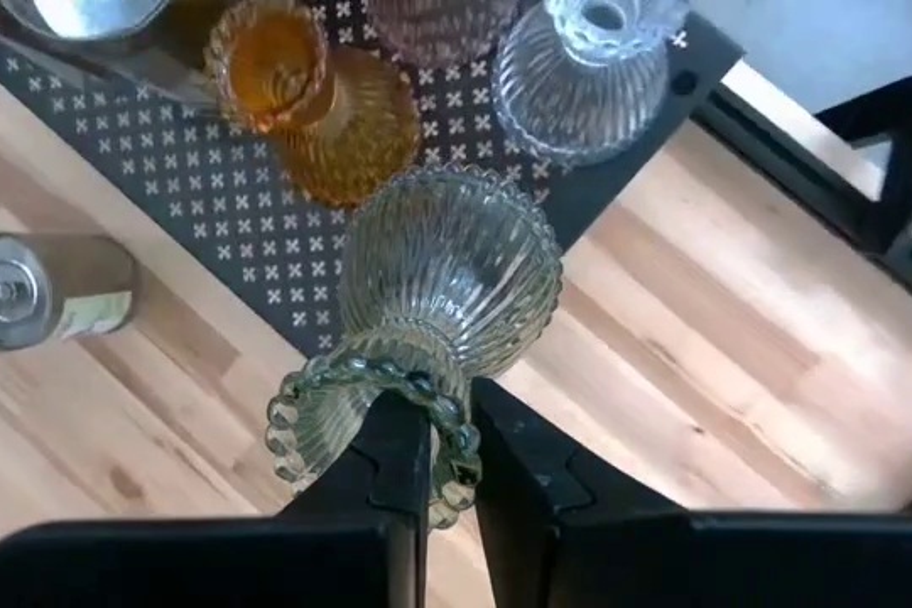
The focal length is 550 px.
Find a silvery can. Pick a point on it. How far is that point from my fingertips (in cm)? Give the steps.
Where the fingertips would meet: pixel (456, 399), depth ≈ 10.9 cm
Silvery can: pixel (41, 287), depth ≈ 33.2 cm
Forward = object depth - fingertip depth = 33.2 - 10.9 = 22.3 cm
Right of the fingertips ≈ -23.2 cm
Down from the fingertips ≈ -3.0 cm
Distance = √(forward² + right² + down²) = √(22.3² + (-23.2)² + (-3.0)²) = 32.3 cm
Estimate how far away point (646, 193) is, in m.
0.345
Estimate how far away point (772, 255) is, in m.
0.336
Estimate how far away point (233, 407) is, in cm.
40.9
